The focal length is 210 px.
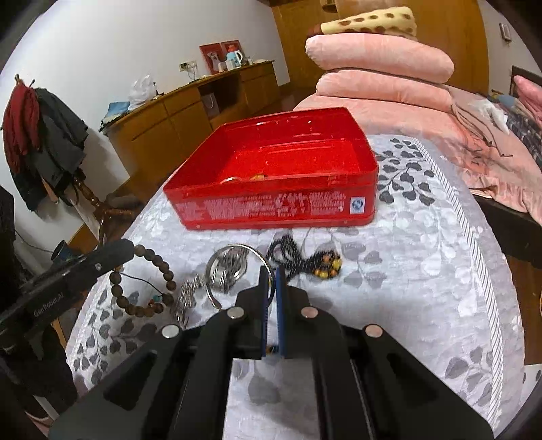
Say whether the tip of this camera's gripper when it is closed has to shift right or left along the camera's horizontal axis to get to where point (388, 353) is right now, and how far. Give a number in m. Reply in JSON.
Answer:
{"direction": "right", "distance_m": 0.039}

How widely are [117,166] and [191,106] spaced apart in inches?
34.29

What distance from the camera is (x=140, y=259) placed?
253mm

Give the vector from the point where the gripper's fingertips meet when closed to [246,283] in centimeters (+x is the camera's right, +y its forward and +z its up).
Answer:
(-2.6, 6.8, -2.3)

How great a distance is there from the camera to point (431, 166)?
0.842ft

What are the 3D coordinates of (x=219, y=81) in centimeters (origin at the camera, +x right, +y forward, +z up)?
(-56.4, 181.3, 151.7)

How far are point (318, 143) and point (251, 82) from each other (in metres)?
2.208

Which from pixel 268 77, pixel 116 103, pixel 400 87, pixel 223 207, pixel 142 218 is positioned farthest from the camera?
pixel 268 77

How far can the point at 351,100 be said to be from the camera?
0.725 metres

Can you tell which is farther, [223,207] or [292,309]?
[223,207]

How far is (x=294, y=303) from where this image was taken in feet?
0.293

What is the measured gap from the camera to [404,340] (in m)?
0.121

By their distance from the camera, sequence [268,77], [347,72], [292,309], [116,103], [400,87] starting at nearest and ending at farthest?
[292,309]
[400,87]
[347,72]
[116,103]
[268,77]

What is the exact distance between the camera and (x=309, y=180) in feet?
0.604

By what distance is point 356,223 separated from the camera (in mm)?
211

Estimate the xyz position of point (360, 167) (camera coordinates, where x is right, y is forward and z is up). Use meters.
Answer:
(0.128, 0.272, 0.078)

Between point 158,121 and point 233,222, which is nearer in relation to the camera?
point 233,222

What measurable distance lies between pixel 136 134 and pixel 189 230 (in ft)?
4.641

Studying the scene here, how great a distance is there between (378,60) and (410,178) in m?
0.686

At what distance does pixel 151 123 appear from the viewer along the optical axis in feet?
4.099

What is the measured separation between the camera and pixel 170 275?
188 millimetres

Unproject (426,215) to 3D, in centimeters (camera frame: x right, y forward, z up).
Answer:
(18.5, 19.8, 0.8)

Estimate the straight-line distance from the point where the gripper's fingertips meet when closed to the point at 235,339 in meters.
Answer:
0.062

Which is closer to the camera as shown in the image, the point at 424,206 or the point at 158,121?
the point at 424,206

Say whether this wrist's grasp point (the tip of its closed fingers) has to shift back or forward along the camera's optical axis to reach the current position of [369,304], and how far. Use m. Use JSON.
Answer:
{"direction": "forward", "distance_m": 0.024}

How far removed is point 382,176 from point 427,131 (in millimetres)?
493

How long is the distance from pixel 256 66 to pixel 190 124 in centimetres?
122.5
